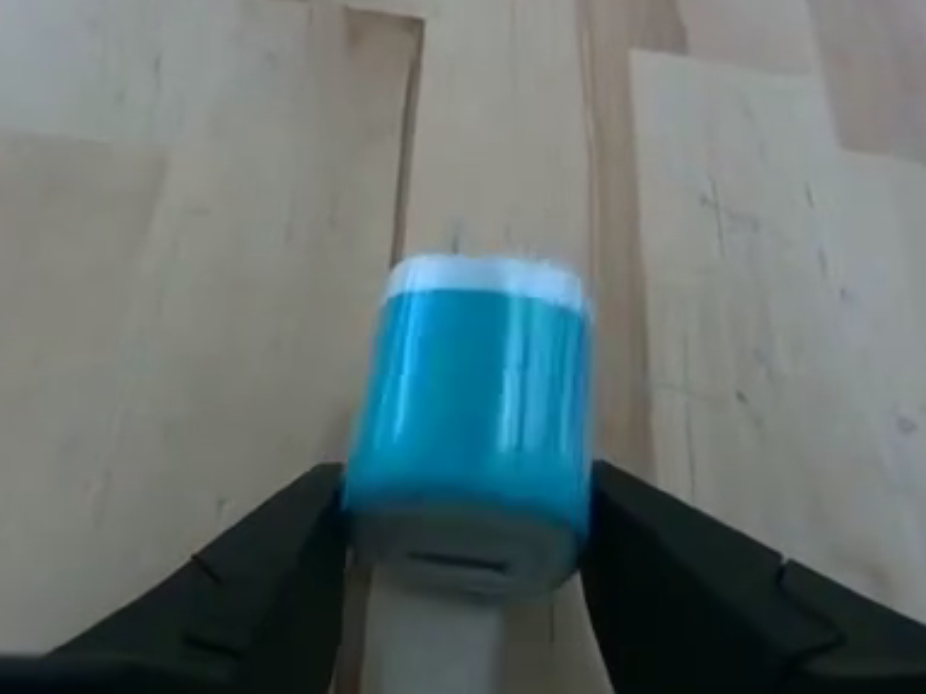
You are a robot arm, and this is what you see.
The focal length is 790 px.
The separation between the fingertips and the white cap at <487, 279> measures 3.1cm.
